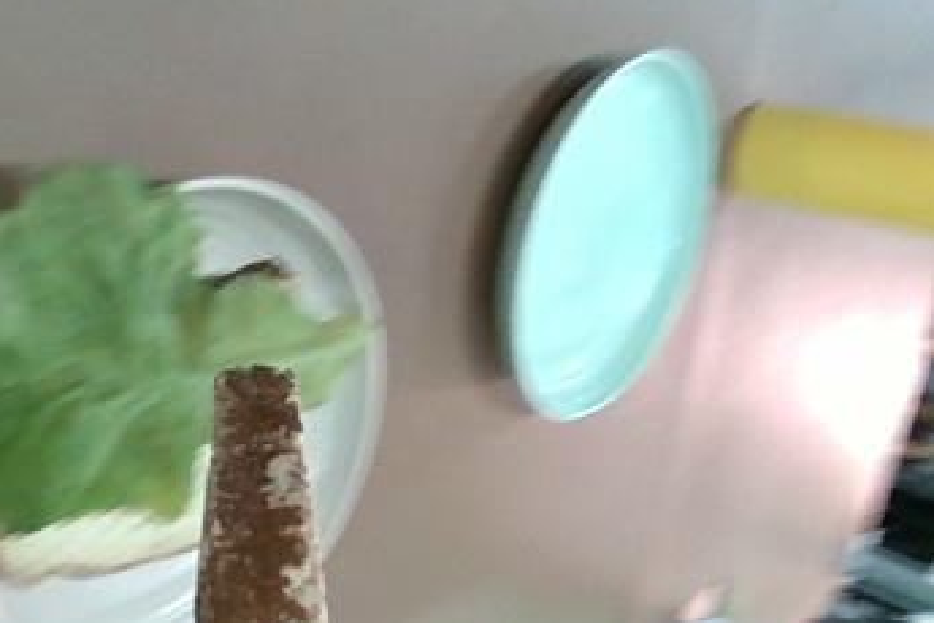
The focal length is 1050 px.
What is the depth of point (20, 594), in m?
0.364
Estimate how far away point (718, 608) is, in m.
1.103
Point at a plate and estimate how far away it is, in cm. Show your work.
Location: (610, 207)
Endpoints: (568, 418), (640, 57)
Size in pixels = √((640 - 568)² + (418 - 57)²) = 368 px
Actual size ≈ 19.8 cm
Distance = focal length · actual size / size in pixels = 1050 · 19.8 / 368 = 56.5 cm
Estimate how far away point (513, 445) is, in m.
0.620
